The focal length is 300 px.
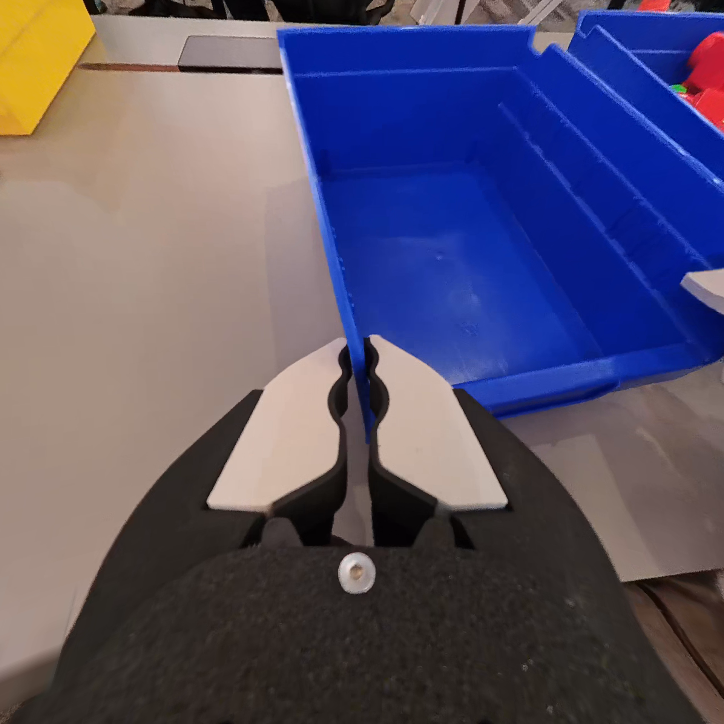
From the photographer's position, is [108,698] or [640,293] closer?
[108,698]

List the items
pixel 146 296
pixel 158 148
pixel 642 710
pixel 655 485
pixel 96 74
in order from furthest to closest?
1. pixel 96 74
2. pixel 158 148
3. pixel 146 296
4. pixel 655 485
5. pixel 642 710

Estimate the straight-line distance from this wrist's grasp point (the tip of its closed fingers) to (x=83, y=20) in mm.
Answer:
634

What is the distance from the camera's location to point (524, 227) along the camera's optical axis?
27.9 cm

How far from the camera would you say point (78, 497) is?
0.17 metres

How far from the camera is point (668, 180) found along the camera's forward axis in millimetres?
176

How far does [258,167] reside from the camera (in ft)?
1.03

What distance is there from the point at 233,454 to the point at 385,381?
49 mm

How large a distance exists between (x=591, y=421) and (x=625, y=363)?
66mm

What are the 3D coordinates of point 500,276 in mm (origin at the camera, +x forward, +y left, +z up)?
(256, -117, 72)

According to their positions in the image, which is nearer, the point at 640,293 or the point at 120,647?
the point at 120,647

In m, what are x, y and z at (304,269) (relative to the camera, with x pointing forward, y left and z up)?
(0.254, 0.048, 0.077)

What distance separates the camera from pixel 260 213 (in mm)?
282

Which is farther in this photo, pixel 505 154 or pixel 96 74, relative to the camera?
pixel 96 74

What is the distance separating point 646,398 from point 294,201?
32.9 cm

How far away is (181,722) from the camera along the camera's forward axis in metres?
0.04

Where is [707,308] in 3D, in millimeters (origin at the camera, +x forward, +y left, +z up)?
(167, -189, 29)

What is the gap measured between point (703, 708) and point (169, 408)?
13.11 inches

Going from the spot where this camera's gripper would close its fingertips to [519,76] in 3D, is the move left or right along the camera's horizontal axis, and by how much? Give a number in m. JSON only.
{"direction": "right", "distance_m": 0.135}

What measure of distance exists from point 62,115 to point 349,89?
1.100 ft

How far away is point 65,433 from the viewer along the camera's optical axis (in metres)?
0.18

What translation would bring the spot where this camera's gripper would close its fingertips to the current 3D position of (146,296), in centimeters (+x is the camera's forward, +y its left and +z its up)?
(9.0, 16.5, 4.1)

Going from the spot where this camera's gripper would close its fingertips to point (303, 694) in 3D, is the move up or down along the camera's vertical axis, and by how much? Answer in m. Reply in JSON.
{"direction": "down", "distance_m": 0.051}

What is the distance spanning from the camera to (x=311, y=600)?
0.05 metres

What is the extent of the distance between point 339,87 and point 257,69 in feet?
0.88

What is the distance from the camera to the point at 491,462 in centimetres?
7.2

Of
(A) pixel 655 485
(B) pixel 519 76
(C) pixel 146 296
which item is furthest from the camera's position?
(B) pixel 519 76
